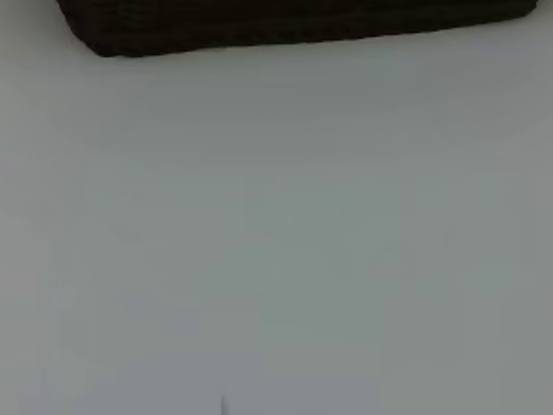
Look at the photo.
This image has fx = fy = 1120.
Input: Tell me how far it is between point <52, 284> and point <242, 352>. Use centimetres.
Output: Close to 8.2 cm.
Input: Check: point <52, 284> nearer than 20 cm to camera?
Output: no
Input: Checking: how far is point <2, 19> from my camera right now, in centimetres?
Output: About 55.5 cm.
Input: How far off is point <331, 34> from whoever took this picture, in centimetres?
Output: The depth is 56.0 cm.
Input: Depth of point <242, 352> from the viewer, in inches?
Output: Point <242, 352> sits about 17.3 in away.
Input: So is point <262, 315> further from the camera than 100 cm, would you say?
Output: no
